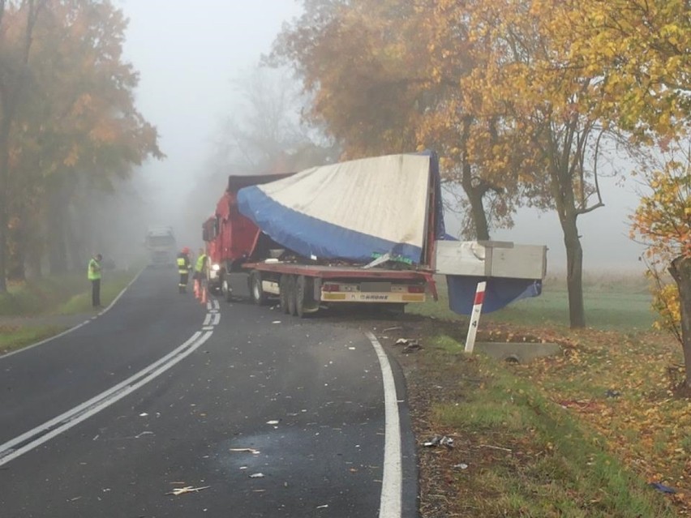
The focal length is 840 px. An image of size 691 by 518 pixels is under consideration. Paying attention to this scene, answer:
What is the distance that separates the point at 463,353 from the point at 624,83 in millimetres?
4722

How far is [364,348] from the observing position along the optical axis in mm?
13477

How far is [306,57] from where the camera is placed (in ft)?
88.6

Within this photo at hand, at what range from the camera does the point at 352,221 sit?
18625 millimetres

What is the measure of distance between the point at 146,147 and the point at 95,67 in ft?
15.1

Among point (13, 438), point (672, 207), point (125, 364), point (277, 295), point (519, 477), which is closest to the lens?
point (519, 477)

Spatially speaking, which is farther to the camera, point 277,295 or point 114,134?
point 114,134

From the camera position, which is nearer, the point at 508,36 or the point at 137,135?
the point at 508,36

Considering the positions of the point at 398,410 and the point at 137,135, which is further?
the point at 137,135

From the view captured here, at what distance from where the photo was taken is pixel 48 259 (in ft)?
169

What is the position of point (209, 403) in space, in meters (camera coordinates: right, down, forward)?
(-1.51, 1.61, 9.31)

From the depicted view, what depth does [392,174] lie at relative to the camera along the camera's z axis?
17734mm

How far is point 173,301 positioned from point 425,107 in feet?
34.9

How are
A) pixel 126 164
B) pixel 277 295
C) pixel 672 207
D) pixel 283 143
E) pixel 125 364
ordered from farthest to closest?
pixel 283 143
pixel 126 164
pixel 277 295
pixel 125 364
pixel 672 207

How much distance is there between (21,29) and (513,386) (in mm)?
27726

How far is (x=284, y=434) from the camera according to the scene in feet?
24.9

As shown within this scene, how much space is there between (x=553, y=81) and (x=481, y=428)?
6.58 meters

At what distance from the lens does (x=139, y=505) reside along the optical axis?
18.4ft

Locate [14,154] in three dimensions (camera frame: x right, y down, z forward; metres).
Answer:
(-13.52, -4.27, 34.12)

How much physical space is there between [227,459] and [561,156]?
16.3m

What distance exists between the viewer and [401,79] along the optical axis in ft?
78.7

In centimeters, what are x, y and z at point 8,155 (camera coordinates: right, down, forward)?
(-1285, -396, 3191)

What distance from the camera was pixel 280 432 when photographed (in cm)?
770
